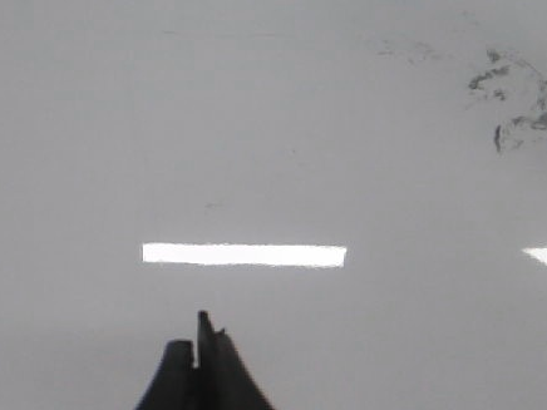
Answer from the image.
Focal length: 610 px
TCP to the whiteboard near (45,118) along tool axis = 24 cm
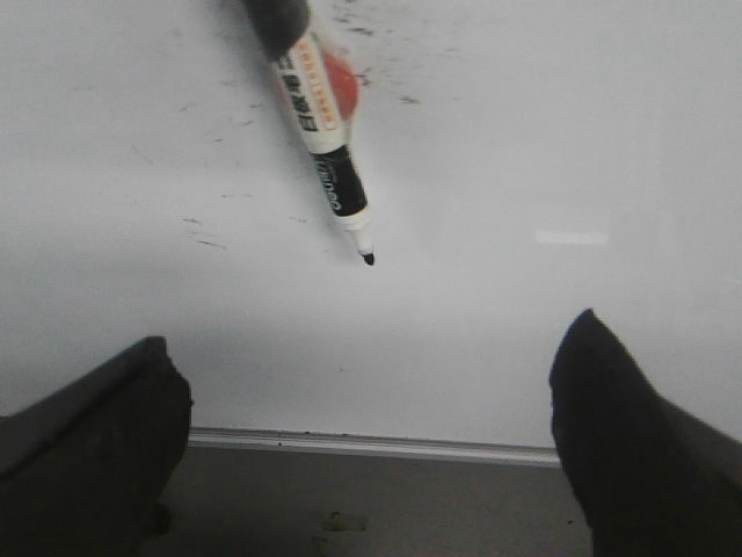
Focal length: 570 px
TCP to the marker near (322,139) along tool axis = 10 cm
